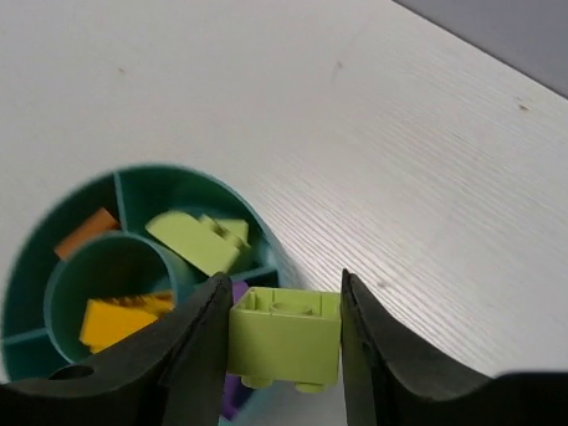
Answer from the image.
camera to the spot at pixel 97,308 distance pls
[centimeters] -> 21.9 cm
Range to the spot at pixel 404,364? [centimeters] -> 7.8 cm
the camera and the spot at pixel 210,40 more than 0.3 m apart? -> yes
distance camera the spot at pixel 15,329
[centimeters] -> 25.4 cm
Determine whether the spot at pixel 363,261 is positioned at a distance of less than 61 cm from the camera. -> yes
